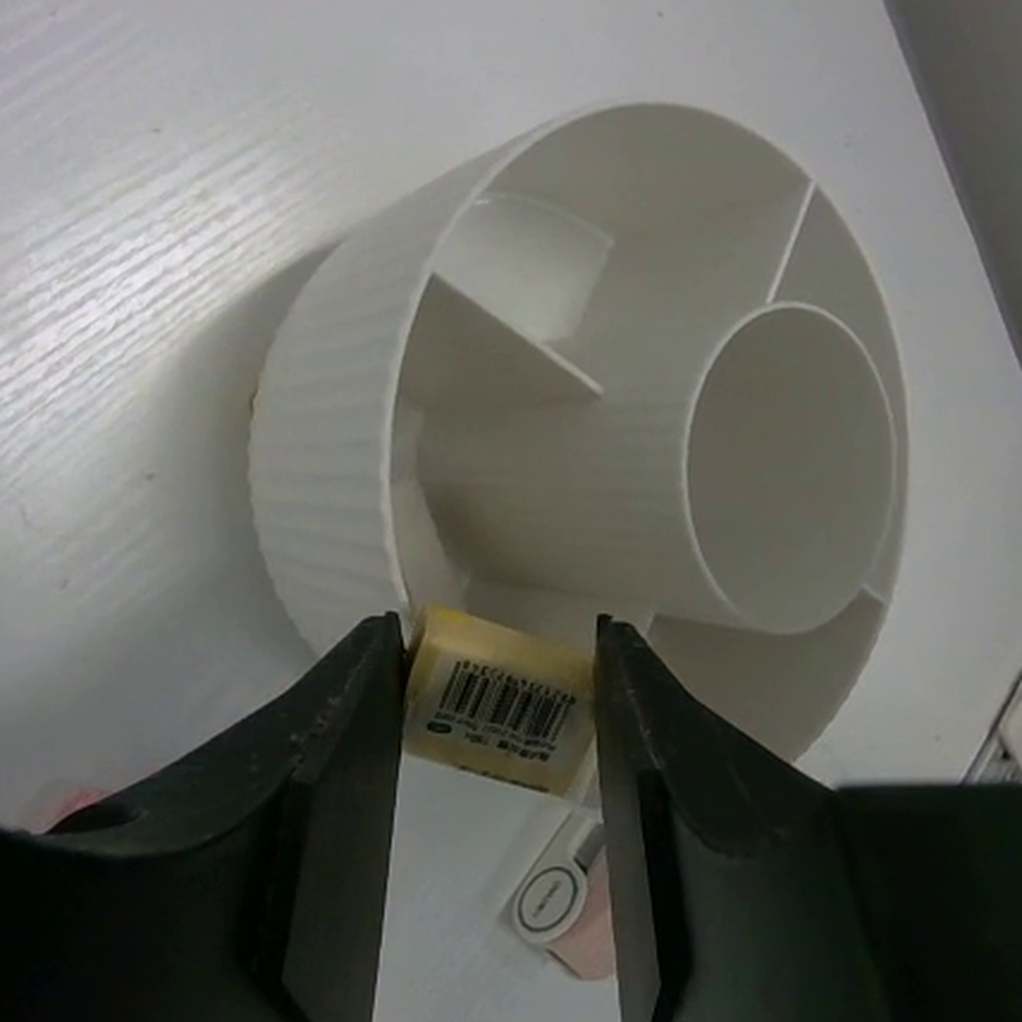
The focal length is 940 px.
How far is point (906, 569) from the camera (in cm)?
40.1
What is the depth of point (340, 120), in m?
0.242
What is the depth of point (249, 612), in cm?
23.5
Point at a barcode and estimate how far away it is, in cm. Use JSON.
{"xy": [481, 696], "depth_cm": 14.4}
